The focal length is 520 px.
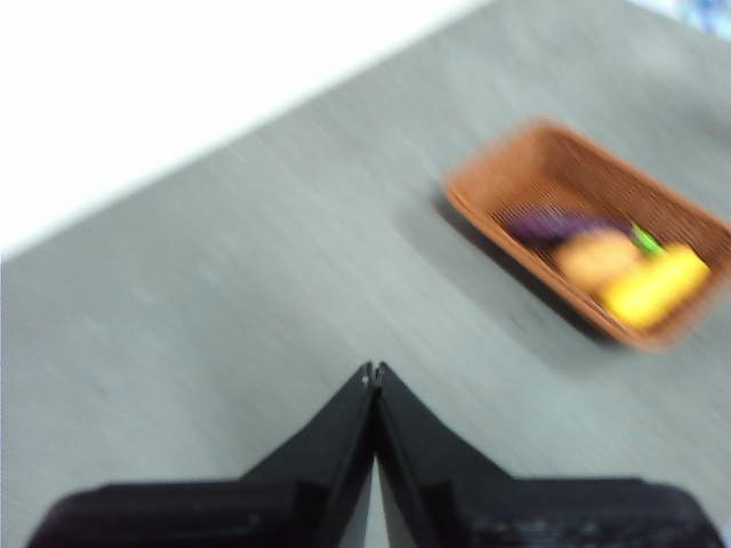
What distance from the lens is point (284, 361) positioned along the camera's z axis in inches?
23.02

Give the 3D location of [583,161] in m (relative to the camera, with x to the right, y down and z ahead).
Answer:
(0.264, -0.144, 0.659)

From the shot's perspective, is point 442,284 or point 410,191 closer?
point 442,284

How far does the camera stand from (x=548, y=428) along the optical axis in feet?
1.684

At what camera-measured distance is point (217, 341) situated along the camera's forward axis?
0.609 metres

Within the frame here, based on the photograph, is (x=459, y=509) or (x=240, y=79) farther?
(x=240, y=79)

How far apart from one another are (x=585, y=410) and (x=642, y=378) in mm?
72

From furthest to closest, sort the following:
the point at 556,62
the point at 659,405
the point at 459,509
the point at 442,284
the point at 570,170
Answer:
the point at 556,62 > the point at 570,170 > the point at 442,284 > the point at 659,405 > the point at 459,509

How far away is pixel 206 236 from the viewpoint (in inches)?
27.94

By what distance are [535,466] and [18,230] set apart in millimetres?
706

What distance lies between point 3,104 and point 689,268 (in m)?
0.779

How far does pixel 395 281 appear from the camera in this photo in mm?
635

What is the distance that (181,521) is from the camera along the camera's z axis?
0.052 m

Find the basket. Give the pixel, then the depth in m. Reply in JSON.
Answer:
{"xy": [480, 184], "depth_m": 0.650}

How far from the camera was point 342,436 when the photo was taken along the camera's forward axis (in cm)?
9.1

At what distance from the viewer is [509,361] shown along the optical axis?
1.831 ft

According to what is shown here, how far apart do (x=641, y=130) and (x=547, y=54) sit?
0.227m

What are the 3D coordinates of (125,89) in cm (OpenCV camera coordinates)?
(-32.2, -24.0, 67.4)
